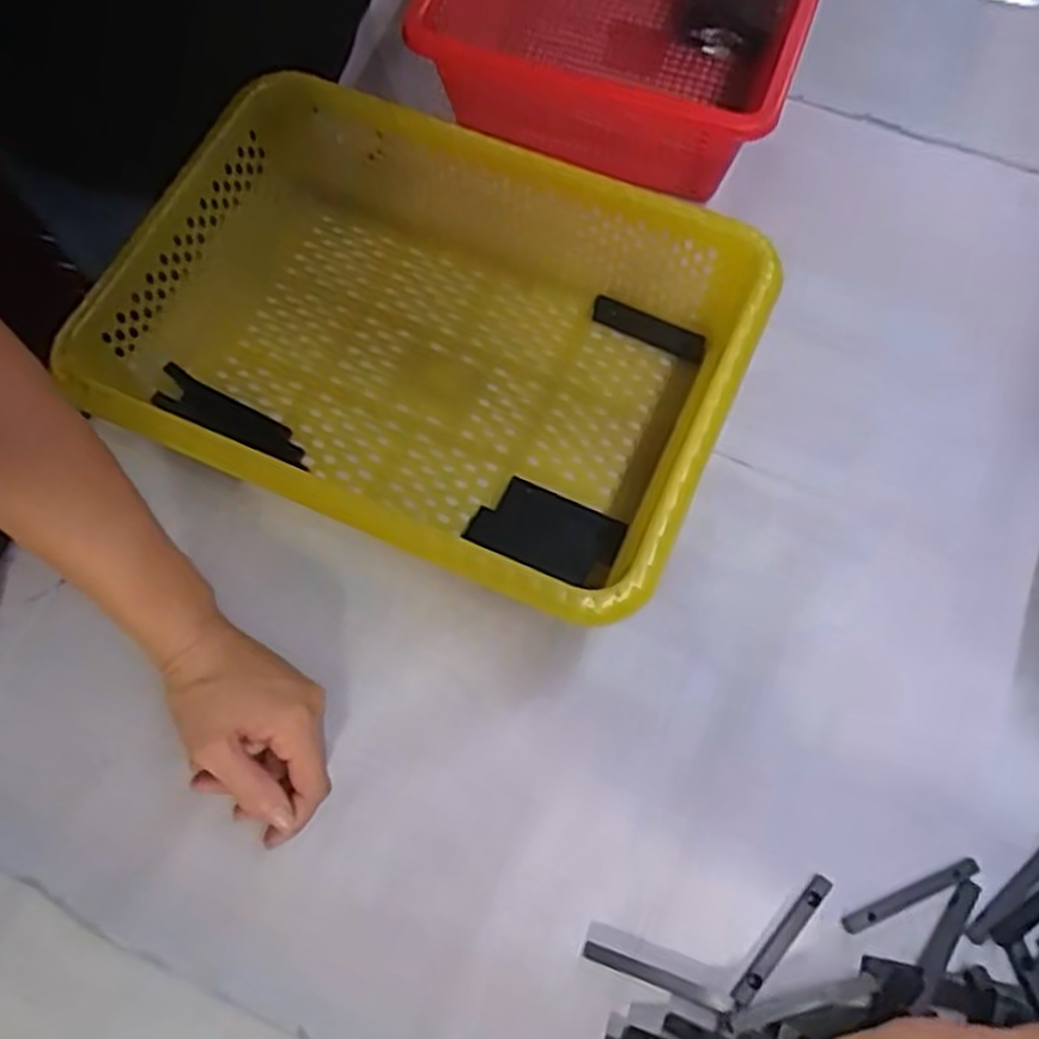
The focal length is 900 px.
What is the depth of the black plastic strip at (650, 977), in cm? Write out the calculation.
Edge pixels: (584, 946), (731, 1010)
True span ~ 8.1 cm
Span in pixels = sqrt((731 - 584)**2 + (1010 - 946)**2) = 160 px
Distance from the camera = focal length * true span / span in pixels = 900 * 8.1 / 160 = 45.6 cm
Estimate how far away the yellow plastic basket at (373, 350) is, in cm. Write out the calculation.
Edge pixels: (142, 221), (709, 461)
True span ~ 37.1 cm
Span in pixels = sqrt((709 - 142)**2 + (461 - 221)**2) = 616 px
Distance from the camera = focal length * true span / span in pixels = 900 * 37.1 / 616 = 54.2 cm
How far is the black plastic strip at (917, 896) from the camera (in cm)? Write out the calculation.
Edge pixels: (843, 927), (976, 863)
True span ~ 7.6 cm
Span in pixels = sqrt((976 - 843)**2 + (927 - 863)**2) = 148 px
Distance from the camera = focal length * true span / span in pixels = 900 * 7.6 / 148 = 46.2 cm
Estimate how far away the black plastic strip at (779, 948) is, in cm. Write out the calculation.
Edge pixels: (825, 877), (733, 1007)
True span ~ 8.1 cm
Span in pixels = sqrt((825 - 733)**2 + (1007 - 877)**2) = 159 px
Distance from the camera = focal length * true span / span in pixels = 900 * 8.1 / 159 = 45.8 cm
